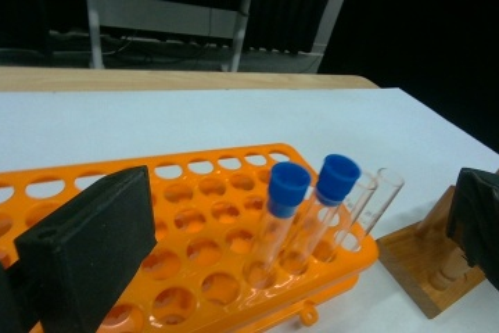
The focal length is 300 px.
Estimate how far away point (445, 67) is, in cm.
103.8
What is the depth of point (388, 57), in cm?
124.4
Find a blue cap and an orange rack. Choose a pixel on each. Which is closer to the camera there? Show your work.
Blue cap: at (290, 176), depth ≈ 12.2 cm
Orange rack: at (189, 294), depth ≈ 14.2 cm
Comparison: 12.2 < 14.2
Closer to the camera: blue cap
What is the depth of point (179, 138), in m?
0.309
